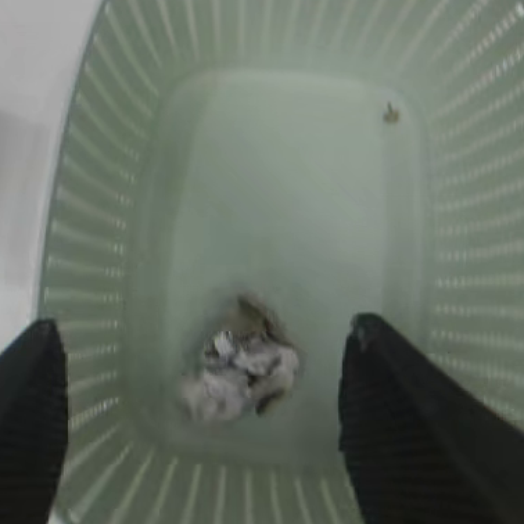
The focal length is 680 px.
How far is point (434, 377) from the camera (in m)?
0.095
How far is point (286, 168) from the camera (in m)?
0.298
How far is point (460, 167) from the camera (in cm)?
26.8
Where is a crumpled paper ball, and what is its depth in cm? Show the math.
Position in the image: (239, 373)
Edges: (209, 423), (277, 324)
Apparent span = √((277 - 209)² + (423 - 324)²) = 120 px
Physical span ≈ 4.9 cm
Depth = focal length · physical span / apparent span = 680 · 4.9 / 120 = 27.8 cm
